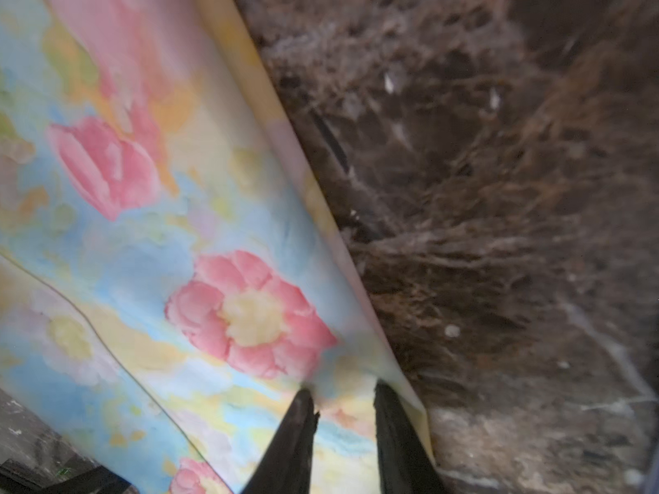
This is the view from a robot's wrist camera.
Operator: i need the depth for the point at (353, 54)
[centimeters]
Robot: 6.1 centimeters
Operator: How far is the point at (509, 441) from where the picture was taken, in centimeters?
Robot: 8.7 centimeters
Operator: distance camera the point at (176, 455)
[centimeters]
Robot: 14.0 centimeters
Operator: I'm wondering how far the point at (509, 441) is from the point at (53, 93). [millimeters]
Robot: 166 millimeters
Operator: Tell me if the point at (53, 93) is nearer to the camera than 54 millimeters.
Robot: No
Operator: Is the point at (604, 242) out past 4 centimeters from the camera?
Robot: Yes
